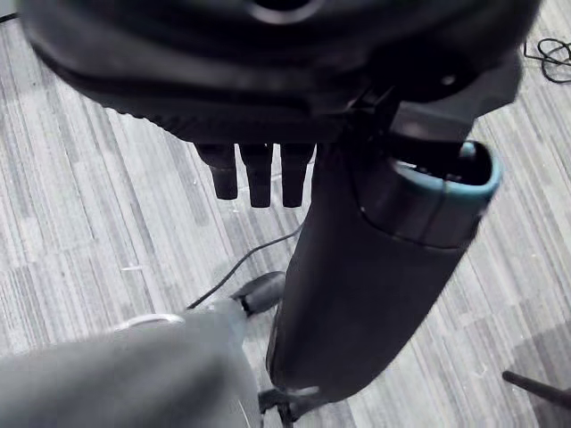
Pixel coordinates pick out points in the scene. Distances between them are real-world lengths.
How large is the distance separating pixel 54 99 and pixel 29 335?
54.9cm

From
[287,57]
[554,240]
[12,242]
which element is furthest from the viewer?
[554,240]

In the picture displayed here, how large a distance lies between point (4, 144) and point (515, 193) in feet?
4.168

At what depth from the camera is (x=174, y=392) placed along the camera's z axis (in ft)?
0.436

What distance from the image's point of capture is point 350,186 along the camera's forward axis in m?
0.071

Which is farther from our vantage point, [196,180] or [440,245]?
[196,180]

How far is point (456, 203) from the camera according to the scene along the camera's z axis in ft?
0.202

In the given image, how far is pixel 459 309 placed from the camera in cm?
66.0

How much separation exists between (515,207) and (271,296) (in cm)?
66.6

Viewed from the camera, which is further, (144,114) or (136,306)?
(136,306)

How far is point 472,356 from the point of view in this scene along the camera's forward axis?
25.62 inches

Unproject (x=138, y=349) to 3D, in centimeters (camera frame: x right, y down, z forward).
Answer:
(-8.1, 6.4, 13.8)

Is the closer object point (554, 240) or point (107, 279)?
point (107, 279)

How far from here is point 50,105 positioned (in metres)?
0.643

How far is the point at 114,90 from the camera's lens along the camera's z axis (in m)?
0.051

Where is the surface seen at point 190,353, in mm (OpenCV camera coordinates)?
(-63, 76, 158)

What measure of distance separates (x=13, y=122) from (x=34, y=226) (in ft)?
0.850

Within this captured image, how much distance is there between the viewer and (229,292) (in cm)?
61.8

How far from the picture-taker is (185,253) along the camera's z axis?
621 mm

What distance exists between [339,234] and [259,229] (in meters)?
0.569

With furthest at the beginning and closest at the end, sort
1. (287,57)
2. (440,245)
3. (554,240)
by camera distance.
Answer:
(554,240) → (440,245) → (287,57)

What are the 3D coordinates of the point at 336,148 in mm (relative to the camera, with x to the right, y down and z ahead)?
(10, -20, 71)

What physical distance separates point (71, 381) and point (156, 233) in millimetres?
571
